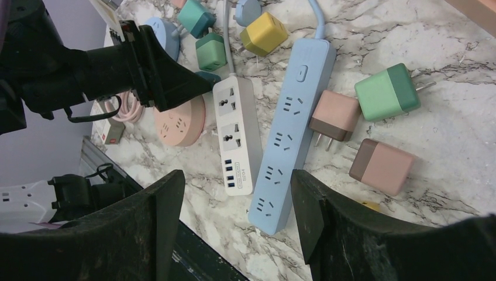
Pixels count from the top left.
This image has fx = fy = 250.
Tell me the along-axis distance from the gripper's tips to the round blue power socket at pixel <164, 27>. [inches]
The round blue power socket at pixel <164, 27> is 14.2in ahead.
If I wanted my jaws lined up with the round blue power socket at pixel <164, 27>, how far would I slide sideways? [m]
It comes to 0.139m left.
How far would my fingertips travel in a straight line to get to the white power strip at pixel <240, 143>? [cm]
Around 18.3cm to the white power strip at pixel <240, 143>.
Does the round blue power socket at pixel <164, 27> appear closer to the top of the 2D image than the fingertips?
Yes.
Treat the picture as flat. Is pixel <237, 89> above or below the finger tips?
Pixel <237, 89> appears above the finger tips in the picture.
